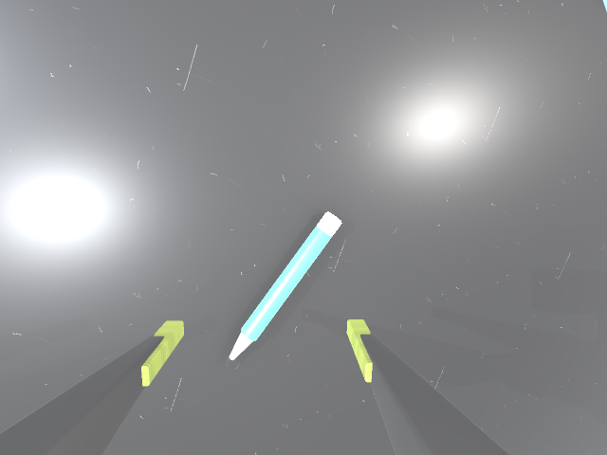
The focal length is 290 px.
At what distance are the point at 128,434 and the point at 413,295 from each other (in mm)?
234

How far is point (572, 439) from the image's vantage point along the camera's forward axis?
31.5 cm

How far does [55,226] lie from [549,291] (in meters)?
0.389

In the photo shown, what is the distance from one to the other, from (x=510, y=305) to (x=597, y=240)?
0.104 metres

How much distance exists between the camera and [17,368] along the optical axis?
0.592 ft

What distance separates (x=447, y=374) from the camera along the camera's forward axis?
259 mm

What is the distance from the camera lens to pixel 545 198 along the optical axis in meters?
0.246

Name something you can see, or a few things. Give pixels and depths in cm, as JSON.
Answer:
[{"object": "marker", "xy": [285, 283], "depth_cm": 19.5}]

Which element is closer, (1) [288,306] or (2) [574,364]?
(1) [288,306]

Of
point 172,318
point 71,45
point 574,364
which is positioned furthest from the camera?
point 574,364

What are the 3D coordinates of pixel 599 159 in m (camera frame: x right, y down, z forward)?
(0.256, -0.059, 0.251)

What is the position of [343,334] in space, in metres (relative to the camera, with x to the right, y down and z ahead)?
(0.032, 0.084, 0.227)

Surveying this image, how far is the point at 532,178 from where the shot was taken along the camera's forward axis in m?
0.239

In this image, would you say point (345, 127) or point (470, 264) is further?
point (470, 264)

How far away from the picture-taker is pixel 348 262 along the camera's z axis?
0.217m

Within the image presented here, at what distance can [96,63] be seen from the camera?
16.0 cm

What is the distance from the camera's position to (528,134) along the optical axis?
0.230 meters

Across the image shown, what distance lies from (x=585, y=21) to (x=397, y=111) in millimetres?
170
